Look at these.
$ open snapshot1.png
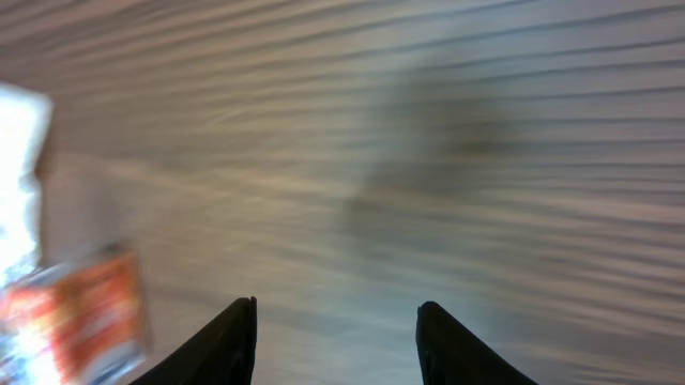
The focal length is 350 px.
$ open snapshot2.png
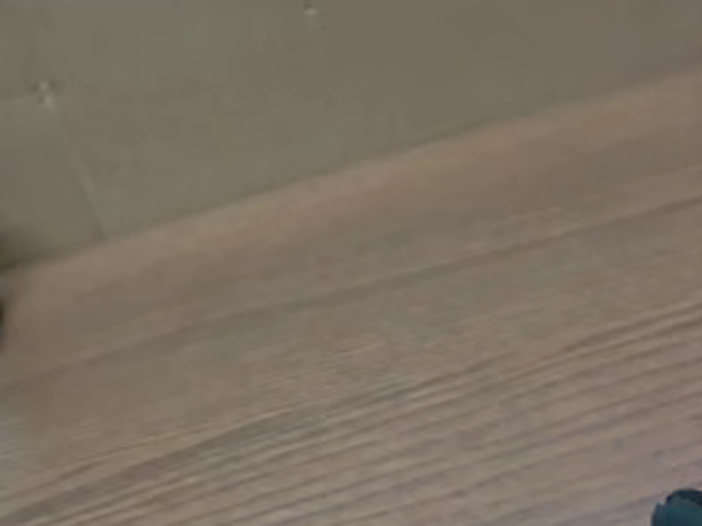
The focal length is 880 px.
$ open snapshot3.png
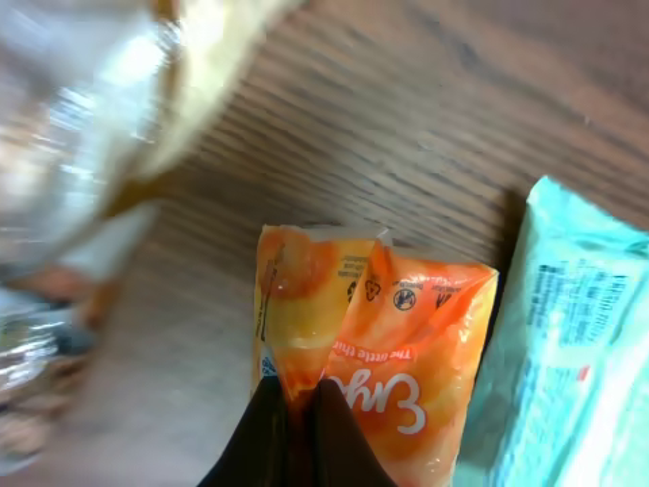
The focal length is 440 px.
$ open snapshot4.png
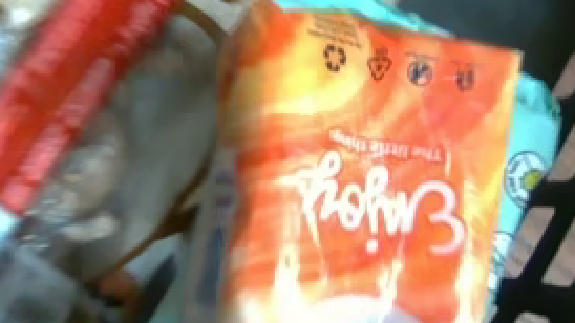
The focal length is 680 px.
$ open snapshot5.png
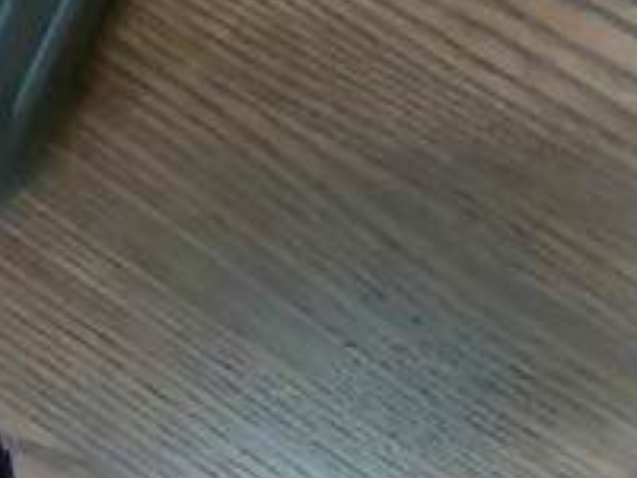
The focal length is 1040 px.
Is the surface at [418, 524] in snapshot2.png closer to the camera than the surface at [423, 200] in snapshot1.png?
no
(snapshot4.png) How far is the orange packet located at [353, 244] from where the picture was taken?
11.5 cm
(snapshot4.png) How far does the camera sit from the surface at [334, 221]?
11.4 cm
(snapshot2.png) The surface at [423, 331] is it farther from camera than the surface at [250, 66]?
no
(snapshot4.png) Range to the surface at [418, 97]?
12.0 cm
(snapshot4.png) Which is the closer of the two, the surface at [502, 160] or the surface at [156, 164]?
the surface at [502, 160]
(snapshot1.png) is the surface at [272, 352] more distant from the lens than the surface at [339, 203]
yes
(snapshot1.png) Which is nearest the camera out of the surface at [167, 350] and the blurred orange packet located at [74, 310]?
the blurred orange packet located at [74, 310]
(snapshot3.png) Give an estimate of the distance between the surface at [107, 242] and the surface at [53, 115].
3.6 cm
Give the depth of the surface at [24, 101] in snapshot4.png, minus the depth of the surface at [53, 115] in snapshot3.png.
10.2 cm
